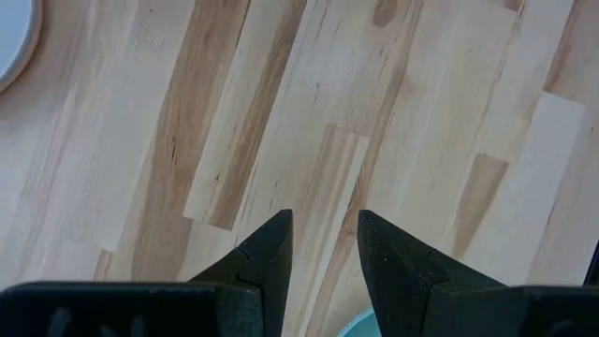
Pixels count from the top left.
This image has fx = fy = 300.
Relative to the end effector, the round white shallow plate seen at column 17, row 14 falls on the left.
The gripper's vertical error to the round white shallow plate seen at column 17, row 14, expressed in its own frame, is 91 millimetres up.
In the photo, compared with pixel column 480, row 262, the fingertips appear higher.
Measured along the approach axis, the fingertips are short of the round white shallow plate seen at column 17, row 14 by 176 millimetres.
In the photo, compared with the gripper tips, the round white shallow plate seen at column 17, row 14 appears higher.
